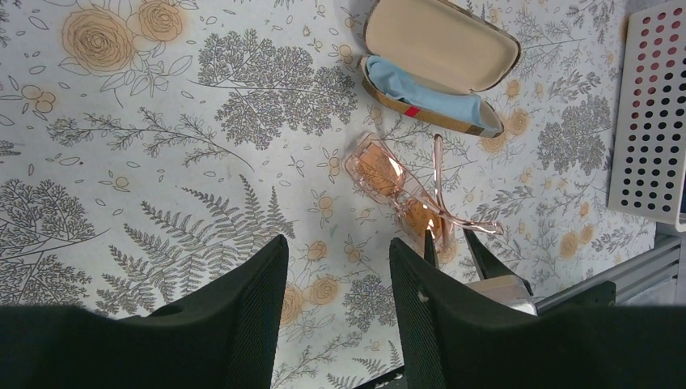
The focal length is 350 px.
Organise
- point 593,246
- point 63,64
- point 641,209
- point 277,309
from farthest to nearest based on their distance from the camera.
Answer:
1. point 593,246
2. point 641,209
3. point 63,64
4. point 277,309

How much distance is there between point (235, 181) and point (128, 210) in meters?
0.076

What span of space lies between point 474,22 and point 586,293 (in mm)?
430

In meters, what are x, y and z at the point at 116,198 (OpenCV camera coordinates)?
(-0.160, 0.000, 0.241)

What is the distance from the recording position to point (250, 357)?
86 mm

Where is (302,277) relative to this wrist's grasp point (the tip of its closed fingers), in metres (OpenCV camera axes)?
(-0.036, 0.052, 0.162)

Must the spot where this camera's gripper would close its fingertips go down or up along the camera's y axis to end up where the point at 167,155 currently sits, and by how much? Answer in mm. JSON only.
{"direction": "up", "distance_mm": 50}

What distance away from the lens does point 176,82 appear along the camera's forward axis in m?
0.247

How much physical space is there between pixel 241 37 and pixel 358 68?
0.101 m

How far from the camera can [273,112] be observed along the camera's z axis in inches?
11.02

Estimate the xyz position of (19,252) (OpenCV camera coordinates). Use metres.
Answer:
(-0.211, 0.035, 0.222)

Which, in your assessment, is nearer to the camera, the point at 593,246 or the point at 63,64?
the point at 63,64

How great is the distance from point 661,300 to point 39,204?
877mm

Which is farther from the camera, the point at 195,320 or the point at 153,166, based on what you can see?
the point at 153,166

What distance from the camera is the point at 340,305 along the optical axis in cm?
33.3

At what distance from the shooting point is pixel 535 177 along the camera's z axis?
42.9 centimetres

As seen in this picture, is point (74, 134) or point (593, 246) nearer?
point (74, 134)

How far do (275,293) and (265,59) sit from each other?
212 mm

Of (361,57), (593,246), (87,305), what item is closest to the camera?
(87,305)

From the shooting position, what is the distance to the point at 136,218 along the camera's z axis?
9.77 inches

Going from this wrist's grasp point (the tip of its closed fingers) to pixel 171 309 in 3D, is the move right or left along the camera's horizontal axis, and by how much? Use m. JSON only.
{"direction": "left", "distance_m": 0.035}

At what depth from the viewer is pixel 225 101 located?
263 millimetres

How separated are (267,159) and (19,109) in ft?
0.515

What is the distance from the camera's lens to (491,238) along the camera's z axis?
410 millimetres

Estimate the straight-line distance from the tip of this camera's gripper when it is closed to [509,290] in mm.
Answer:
136

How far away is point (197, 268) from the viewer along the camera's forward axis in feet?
0.891

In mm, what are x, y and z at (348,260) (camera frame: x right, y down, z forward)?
(3, 59, 329)
